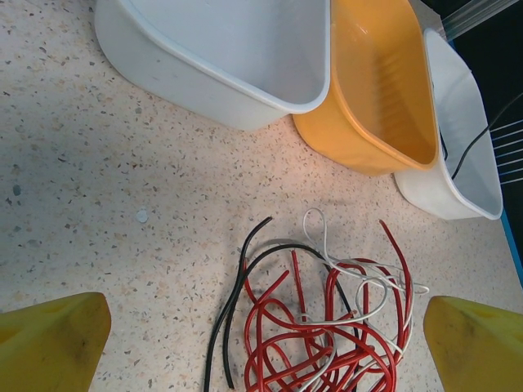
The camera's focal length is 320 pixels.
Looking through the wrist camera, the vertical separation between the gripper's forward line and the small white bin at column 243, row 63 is 2.0 in up.
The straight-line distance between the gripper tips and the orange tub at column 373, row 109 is 13.9 in.
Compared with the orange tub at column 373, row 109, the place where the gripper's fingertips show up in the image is lower.
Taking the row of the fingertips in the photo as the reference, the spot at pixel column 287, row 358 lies below it.
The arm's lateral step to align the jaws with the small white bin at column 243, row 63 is 0.8 in left.
